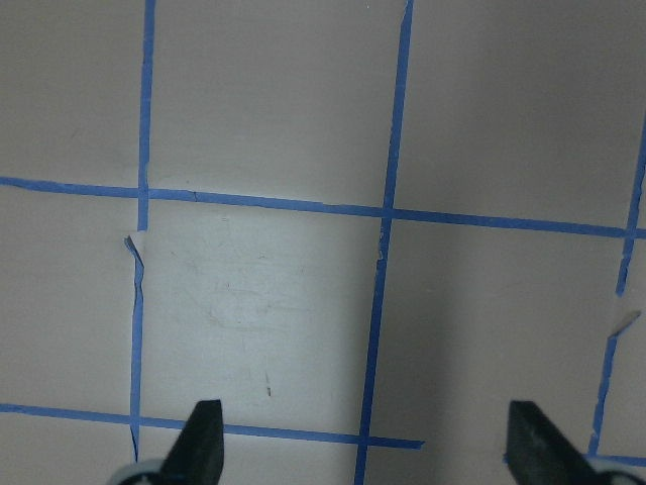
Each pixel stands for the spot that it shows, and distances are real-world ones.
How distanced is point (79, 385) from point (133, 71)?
1.073 feet

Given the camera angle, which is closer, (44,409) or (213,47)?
(213,47)

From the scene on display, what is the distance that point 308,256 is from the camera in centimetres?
47.2

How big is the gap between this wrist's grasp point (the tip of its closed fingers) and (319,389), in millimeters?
344

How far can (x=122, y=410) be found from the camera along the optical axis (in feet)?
1.627

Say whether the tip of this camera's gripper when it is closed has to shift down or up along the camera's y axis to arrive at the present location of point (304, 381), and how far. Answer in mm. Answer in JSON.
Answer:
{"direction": "down", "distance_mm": 86}

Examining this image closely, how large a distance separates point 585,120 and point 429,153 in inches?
6.02

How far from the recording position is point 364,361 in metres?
0.485

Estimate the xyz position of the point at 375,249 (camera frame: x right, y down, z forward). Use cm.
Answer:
(5.0, 0.5, 47.0)

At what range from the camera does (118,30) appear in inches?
17.56

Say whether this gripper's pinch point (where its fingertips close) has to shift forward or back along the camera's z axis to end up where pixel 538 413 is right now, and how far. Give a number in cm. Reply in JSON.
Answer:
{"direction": "back", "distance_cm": 2.7}

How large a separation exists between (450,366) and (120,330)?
1.127ft

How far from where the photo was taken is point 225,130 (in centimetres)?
45.7

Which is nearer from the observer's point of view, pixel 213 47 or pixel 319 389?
pixel 213 47

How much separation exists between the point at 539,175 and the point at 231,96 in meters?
0.309

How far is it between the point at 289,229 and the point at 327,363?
144 mm

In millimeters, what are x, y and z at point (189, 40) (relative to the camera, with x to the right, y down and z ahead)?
(-130, -194, 447)

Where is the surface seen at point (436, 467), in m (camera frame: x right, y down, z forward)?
(0.118, 0.238, 0.499)

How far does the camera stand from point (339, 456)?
1.638 feet

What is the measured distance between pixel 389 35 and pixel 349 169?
0.130 metres

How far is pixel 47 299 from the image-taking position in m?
0.481

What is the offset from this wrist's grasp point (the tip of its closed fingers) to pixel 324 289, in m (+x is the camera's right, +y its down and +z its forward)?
(-0.014, -0.012, 0.316)

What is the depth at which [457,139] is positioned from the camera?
0.455 meters

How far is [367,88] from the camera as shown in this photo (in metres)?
0.450
